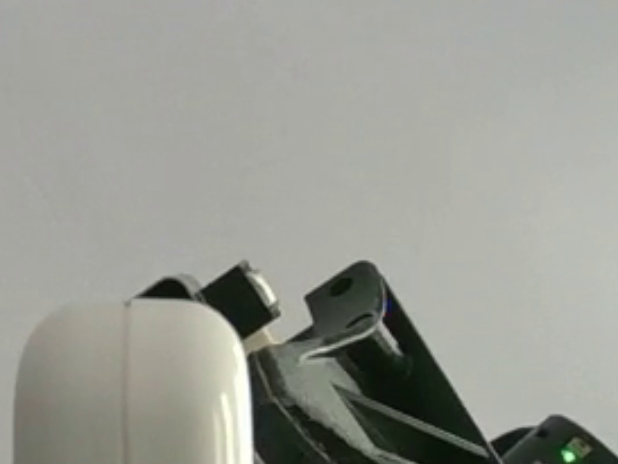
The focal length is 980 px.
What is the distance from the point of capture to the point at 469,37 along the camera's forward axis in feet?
2.65

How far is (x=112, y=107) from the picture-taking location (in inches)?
27.88

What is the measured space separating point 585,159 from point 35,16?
44.6 cm

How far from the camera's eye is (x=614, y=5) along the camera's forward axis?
2.803 feet

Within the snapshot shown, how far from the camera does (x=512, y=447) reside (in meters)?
0.34

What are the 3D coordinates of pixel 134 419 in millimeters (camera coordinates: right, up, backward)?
(-14, -15, -78)

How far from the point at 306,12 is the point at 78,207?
0.23 metres

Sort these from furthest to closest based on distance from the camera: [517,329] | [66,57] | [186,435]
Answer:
[517,329] → [66,57] → [186,435]

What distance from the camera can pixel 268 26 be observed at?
75.4 cm

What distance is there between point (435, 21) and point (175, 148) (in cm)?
23.2

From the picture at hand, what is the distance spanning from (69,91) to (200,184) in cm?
11.6

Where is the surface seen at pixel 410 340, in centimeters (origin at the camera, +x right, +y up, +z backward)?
(2.6, -2.9, -26.5)

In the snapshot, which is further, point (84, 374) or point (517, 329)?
point (517, 329)

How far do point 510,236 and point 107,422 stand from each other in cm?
74.5

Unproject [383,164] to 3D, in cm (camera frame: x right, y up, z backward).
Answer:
(5.3, 5.1, -77.3)

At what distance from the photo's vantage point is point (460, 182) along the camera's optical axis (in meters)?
0.79

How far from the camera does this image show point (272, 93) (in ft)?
2.46

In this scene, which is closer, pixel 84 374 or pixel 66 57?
pixel 84 374

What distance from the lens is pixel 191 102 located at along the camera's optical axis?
2.389 ft

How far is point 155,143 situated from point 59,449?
652 millimetres

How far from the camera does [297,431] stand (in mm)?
174

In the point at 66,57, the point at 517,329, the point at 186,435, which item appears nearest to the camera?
the point at 186,435
